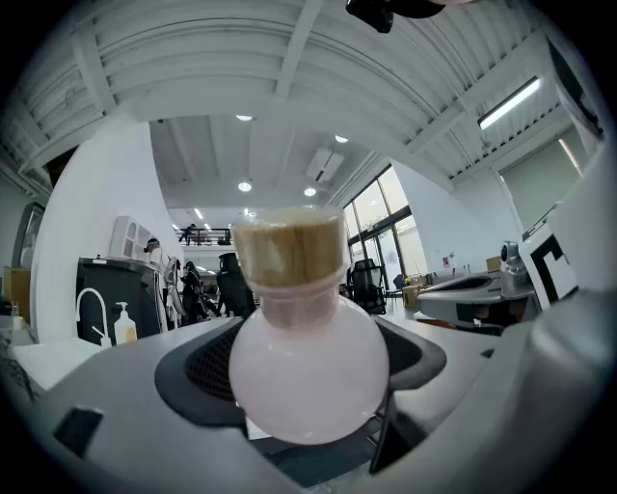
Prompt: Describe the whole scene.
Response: A pale pinkish, round-bodied object with a tan top stands in the foreground, close to the camera. Behind it is a bright, open indoor space with a white beamed ceiling, tall windows and black office chairs. A sink area with a curved faucet and a pump bottle is on the left, and a grey workstation is on the right.

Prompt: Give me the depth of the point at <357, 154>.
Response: Around 4.87 m.

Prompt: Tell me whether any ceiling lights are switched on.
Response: Yes, several ceiling lights are on.

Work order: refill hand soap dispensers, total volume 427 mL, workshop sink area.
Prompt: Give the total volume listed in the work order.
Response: 427 mL

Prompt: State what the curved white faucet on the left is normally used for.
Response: Dispensing water

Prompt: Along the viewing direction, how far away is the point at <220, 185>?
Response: Somewhere near 5.66 m.

